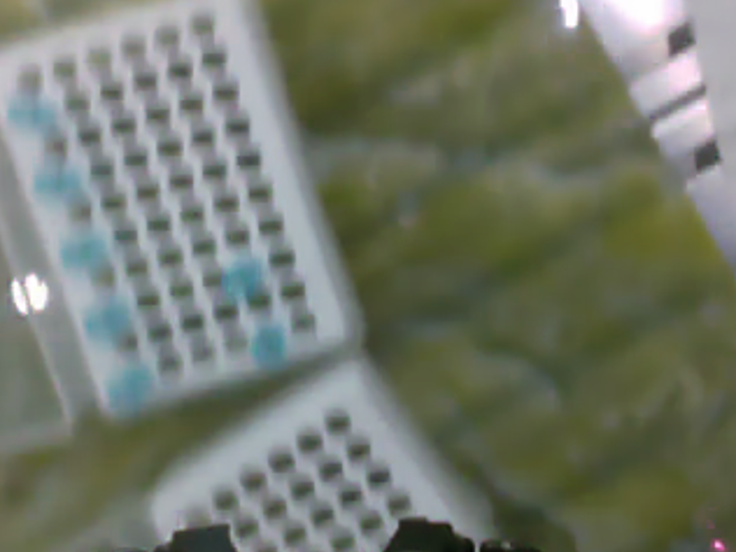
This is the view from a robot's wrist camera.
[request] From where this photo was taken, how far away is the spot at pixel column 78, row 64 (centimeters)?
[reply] Approximately 30.0 cm
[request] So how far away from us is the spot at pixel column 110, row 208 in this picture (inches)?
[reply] Approximately 12.0 in
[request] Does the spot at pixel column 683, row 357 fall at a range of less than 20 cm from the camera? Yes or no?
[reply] No
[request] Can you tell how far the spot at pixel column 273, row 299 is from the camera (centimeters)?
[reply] Approximately 31.1 cm
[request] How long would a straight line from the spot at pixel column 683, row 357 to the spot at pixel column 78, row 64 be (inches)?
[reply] Approximately 9.0 in
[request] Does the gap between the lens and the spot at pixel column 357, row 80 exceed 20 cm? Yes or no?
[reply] Yes
